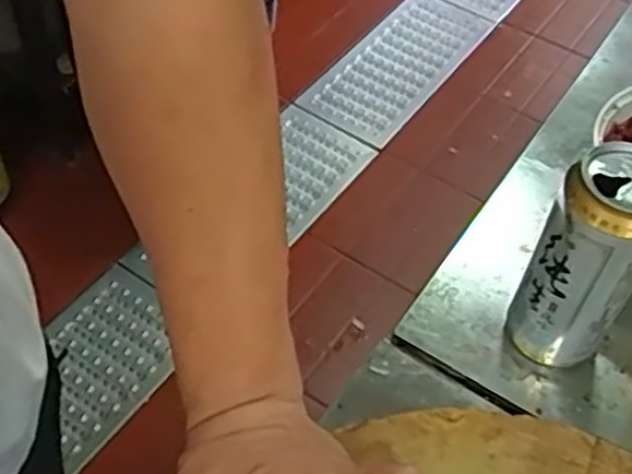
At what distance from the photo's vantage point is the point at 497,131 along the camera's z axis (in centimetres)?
189.0

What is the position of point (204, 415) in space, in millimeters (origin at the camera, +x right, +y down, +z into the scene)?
(-56, 90, 405)

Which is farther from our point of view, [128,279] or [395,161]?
[395,161]

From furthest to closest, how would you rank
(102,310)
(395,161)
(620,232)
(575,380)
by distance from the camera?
1. (395,161)
2. (102,310)
3. (575,380)
4. (620,232)

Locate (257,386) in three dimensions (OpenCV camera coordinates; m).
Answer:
(-0.030, 0.076, 0.412)

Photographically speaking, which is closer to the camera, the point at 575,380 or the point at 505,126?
the point at 575,380

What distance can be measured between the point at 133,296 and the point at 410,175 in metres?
0.660

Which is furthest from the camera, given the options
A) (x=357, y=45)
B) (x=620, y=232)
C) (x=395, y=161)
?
(x=357, y=45)

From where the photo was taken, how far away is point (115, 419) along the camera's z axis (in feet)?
4.618

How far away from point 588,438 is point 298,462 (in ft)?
0.606

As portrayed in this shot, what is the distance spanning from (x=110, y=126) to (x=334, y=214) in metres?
1.340

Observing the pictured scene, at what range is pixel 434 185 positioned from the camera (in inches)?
68.90

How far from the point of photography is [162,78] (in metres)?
0.354

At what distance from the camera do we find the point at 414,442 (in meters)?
0.457

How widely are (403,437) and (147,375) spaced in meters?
1.069

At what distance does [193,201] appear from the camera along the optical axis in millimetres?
382

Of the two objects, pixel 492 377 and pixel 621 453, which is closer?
pixel 621 453

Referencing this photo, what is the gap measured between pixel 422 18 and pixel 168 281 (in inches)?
73.80

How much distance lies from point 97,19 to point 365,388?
0.313m

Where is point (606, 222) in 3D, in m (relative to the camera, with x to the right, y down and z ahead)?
(0.160, -0.008, 0.438)

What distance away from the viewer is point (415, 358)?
57.0cm

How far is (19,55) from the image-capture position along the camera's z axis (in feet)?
5.133

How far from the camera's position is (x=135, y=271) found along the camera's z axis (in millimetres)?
1571
